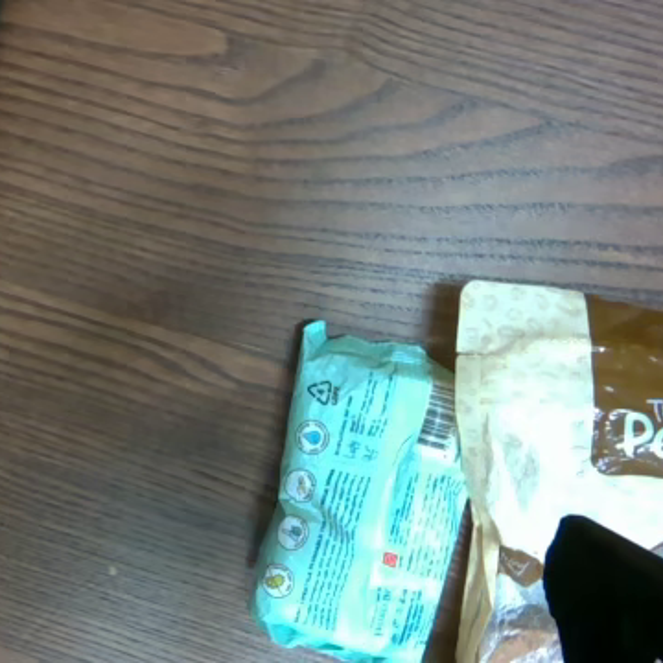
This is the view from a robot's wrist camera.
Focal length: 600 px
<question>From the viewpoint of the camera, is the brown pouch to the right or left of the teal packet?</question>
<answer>right</answer>
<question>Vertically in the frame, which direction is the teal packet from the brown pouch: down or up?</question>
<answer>down</answer>
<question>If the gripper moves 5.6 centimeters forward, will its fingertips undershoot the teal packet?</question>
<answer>yes</answer>
